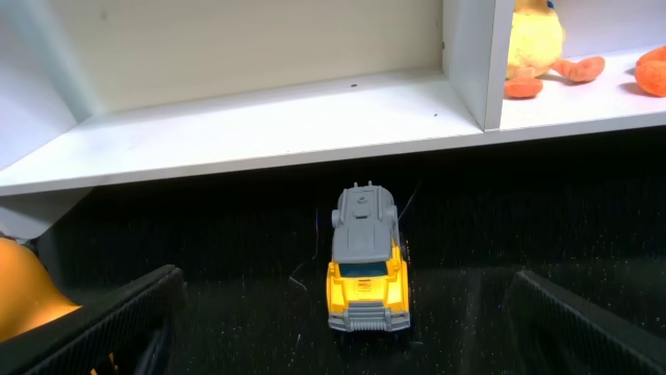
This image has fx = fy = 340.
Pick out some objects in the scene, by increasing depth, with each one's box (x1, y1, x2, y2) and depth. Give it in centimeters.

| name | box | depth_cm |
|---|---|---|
| yellow toy truck | [327, 181, 411, 332] | 22.7 |
| white shelf | [501, 46, 666, 130] | 28.1 |
| yellow plush toy | [505, 0, 605, 98] | 32.0 |
| white shelf | [0, 71, 482, 196] | 33.3 |

